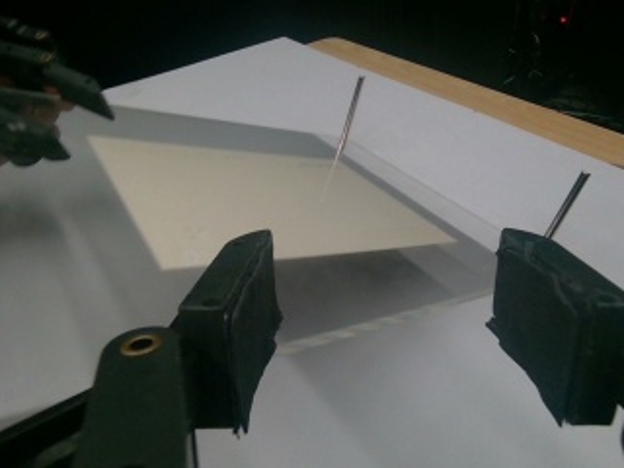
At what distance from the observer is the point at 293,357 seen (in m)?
0.25

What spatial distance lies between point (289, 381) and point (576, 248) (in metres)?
0.22

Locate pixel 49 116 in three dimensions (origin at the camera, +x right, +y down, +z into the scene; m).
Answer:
(-0.156, -0.071, 0.265)

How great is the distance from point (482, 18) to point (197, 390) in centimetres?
176.2

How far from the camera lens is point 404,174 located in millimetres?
376

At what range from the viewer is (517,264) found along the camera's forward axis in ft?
0.28

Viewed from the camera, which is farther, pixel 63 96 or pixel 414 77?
pixel 414 77

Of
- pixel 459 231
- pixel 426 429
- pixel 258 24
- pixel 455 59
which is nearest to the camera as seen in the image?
pixel 426 429

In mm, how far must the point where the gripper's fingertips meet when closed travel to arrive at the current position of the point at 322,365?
149

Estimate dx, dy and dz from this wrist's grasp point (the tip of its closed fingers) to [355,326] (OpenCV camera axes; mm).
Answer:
(8, 47, 143)

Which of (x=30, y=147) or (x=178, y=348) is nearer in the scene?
(x=178, y=348)

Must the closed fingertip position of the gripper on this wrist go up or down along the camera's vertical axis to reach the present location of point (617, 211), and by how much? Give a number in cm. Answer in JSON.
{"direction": "up", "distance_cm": 2.6}

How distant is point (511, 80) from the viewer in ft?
5.55

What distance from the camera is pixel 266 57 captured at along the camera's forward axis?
63.3 centimetres

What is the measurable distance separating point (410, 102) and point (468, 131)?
91mm

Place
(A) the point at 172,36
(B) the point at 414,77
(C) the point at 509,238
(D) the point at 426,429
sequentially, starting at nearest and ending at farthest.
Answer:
(C) the point at 509,238 → (D) the point at 426,429 → (B) the point at 414,77 → (A) the point at 172,36

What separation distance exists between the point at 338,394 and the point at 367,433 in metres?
0.03

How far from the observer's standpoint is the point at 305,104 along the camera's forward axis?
506 millimetres

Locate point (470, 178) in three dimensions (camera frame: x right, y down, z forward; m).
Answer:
(0.141, -0.049, 0.363)

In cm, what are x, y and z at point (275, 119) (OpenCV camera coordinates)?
(-3.9, -12.8, 48.0)

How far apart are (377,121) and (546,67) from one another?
1.72 m

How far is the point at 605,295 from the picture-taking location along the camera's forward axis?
0.07m

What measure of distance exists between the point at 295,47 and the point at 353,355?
54.9 cm

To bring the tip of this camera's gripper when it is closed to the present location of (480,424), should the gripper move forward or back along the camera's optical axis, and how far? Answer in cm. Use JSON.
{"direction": "forward", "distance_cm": 9.6}

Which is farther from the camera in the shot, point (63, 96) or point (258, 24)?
point (258, 24)

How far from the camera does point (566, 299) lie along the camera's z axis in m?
0.07

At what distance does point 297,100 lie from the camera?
1.685 feet
